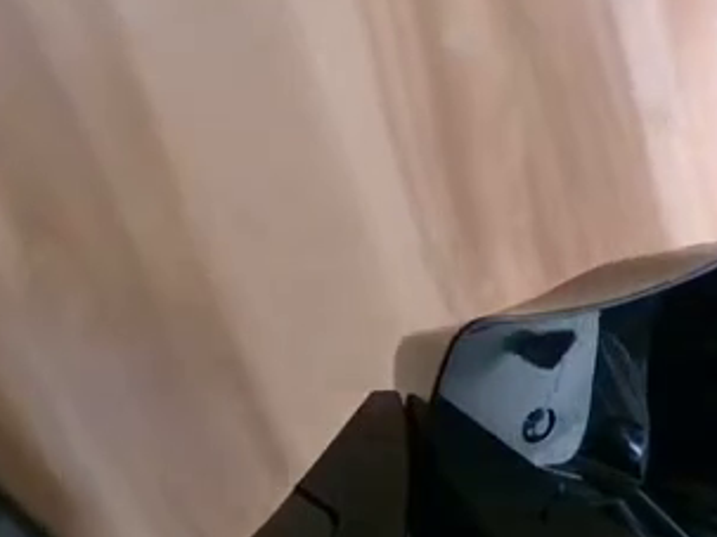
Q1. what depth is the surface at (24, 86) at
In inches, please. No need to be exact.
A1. 6in

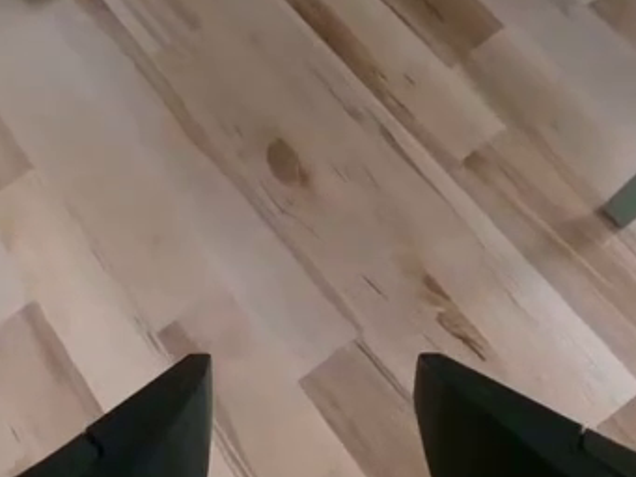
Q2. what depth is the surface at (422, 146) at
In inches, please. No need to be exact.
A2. 13in

